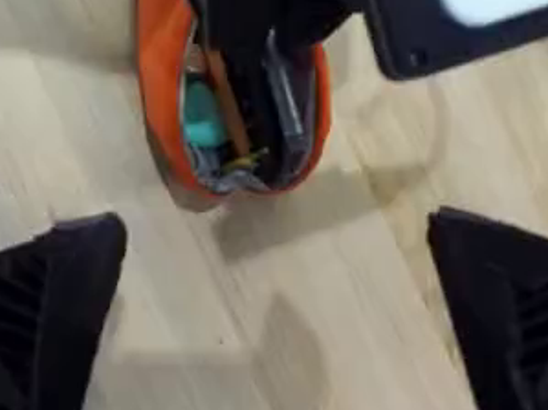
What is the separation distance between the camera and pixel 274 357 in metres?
0.462

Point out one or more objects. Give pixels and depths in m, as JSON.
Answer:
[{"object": "bag", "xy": [158, 44], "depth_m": 0.392}]

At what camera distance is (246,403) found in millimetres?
453

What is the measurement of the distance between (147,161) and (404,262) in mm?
201

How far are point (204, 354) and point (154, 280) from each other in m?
0.059

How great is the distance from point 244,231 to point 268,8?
0.676ft

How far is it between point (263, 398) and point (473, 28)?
0.351m

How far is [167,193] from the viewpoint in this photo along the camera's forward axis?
0.454 meters

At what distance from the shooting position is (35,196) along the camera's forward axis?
1.404ft

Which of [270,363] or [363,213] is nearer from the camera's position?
[270,363]

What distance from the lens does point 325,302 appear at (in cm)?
47.8

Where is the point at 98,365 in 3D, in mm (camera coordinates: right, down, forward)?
(-111, 102, 429)

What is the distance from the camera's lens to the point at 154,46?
39.5cm

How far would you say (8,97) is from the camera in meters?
0.429

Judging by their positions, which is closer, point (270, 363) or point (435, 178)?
point (270, 363)

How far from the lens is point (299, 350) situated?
0.468 meters

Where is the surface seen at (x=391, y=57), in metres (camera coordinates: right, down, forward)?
(0.028, -0.035, 0.157)

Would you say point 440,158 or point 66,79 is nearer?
point 66,79
